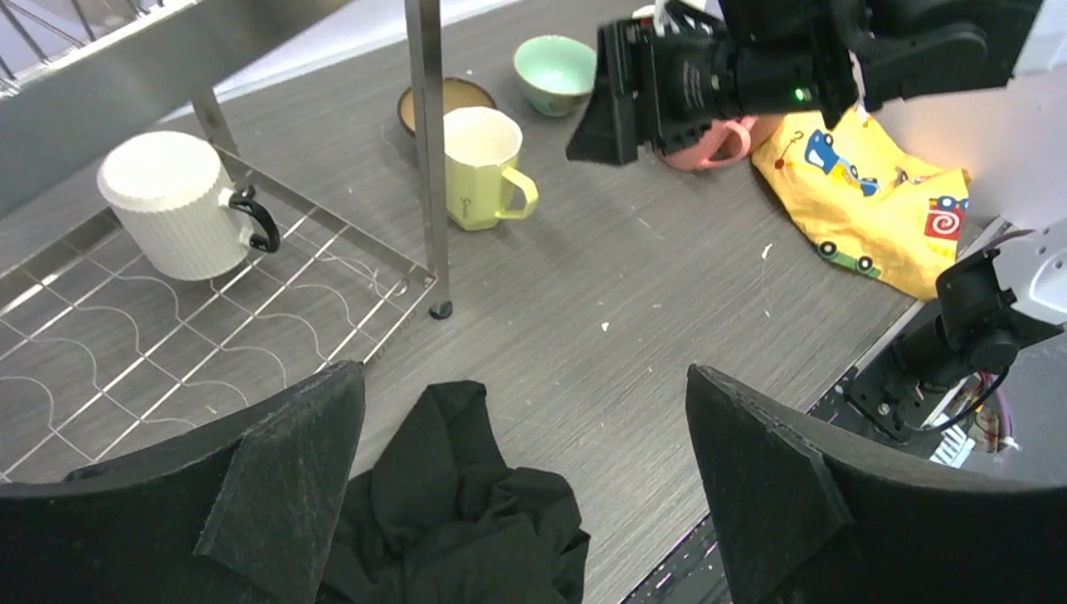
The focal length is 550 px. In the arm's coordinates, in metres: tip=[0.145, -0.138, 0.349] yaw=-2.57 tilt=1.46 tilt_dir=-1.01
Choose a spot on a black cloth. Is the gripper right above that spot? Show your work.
Black cloth: pixel (459, 529)
Where the gripper would land: (484, 535)
Error right in the image ≈ -0.016 m
Error up in the image ≈ 0.006 m
Image right, in the arm's axes = (cos(yaw), sin(yaw)) = (cos(-2.57), sin(-2.57)) = (-0.841, -0.541)
Image up, in the arm's axes = (-sin(yaw), cos(yaw)) = (0.541, -0.841)
Move = error right * image right + error up * image up = -0.016 * (-0.841, -0.541) + 0.006 * (0.541, -0.841) = (0.017, 0.004) m
New position = tip + move = (0.145, -0.138) + (0.017, 0.004) = (0.162, -0.134) m
Distance to move = sqrt(0.017^2 + 0.004^2) = 0.017 m
Lined up (within 0.02 m)? 0.017 < 0.02, so yes
